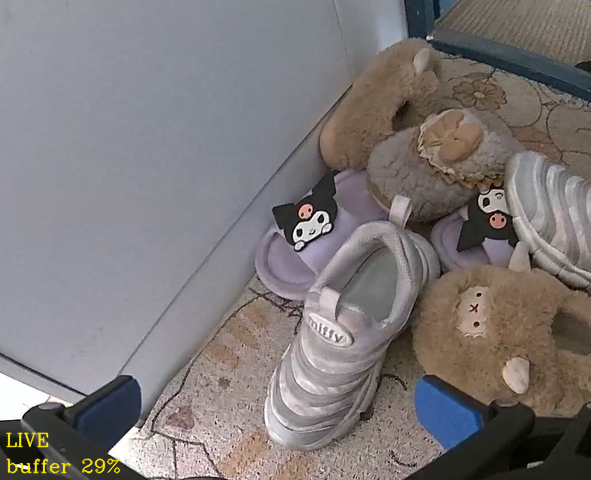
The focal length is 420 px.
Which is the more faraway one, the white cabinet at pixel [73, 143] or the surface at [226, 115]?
surface at [226, 115]
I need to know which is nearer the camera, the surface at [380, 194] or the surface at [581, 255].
surface at [581, 255]
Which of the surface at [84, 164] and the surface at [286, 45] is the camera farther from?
surface at [286, 45]
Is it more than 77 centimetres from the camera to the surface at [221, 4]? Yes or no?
No
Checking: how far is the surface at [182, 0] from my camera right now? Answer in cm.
27.7
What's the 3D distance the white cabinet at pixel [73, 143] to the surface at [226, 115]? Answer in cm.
14.9
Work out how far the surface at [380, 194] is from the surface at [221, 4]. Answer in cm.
23.8
